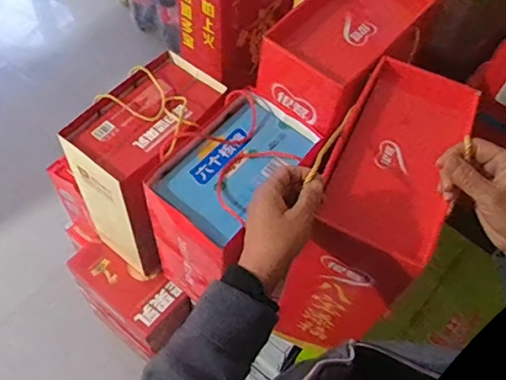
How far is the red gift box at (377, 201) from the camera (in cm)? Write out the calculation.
Edge pixels: (426, 70), (334, 344)
Physical span ≈ 42.3 cm
Span in pixels = sqrt((426 - 334)^2 + (344 - 70)^2) = 289 px
Focal length ≈ 500 px
Depth = focal length * physical span / span in pixels = 500 * 42.3 / 289 = 73.2 cm
